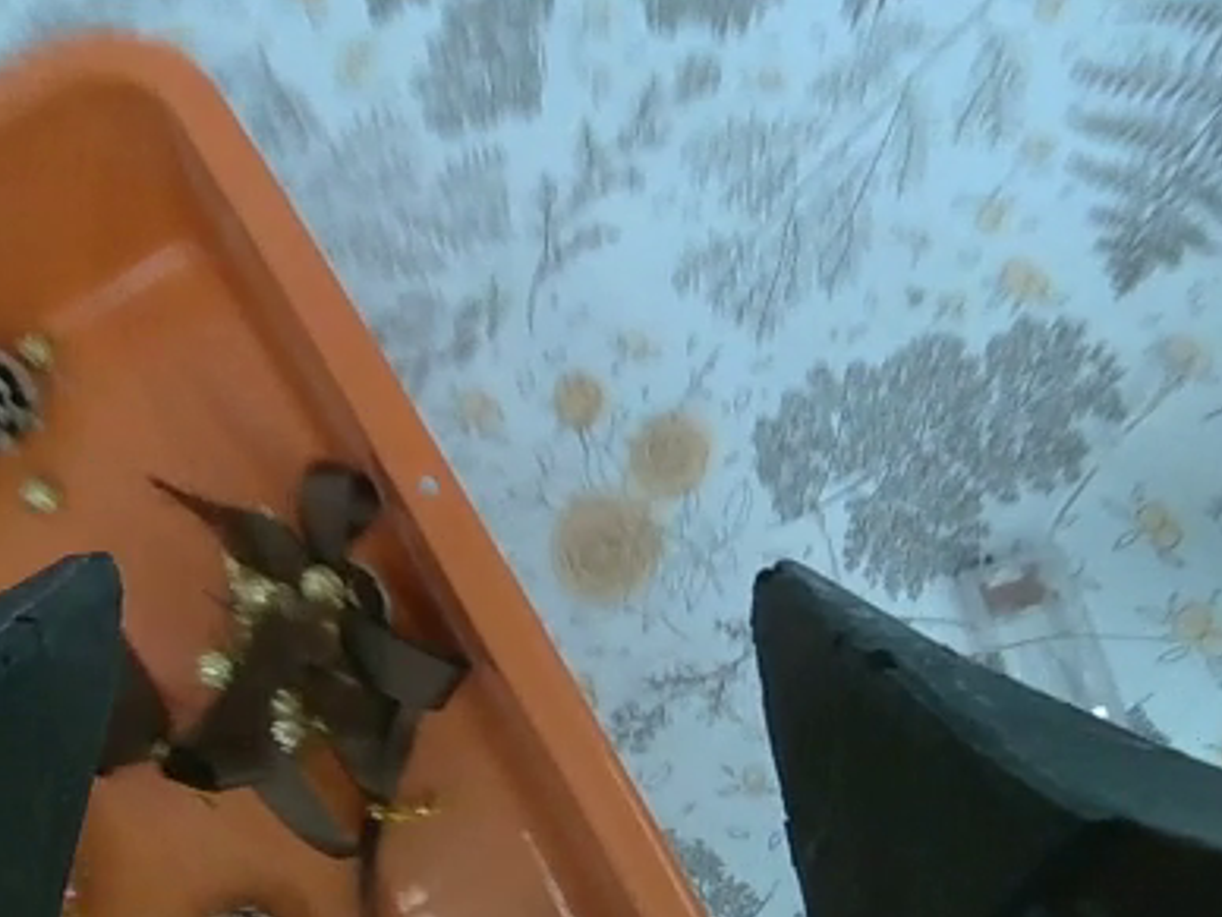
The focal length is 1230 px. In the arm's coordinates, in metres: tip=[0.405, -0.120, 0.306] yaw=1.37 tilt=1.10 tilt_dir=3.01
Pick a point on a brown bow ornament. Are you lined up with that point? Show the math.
Brown bow ornament: pixel (300, 666)
Where the gripper would land if it went straight down: (527, 656)
Offset right in the image ≈ -0.072 m
Offset up in the image ≈ -0.001 m
Image right, in the arm's axes = (cos(yaw), sin(yaw)) = (cos(1.37), sin(1.37)) = (0.199, 0.980)
Image up, in the arm's axes = (-sin(yaw), cos(yaw)) = (-0.980, 0.199)
Move = offset right × image right + offset up × image up = -0.072 × (0.199, 0.980) + (-0.001) × (-0.980, 0.199) = (-0.013, -0.071) m
Goal = tip + move = (0.405, -0.120) + (-0.013, -0.071) = (0.392, -0.191) m
Length of the move = √((-0.013)² + (-0.071)²) = 0.072 m
Lined up (within 0.02 m)? 0.072 ≥ 0.02, so no
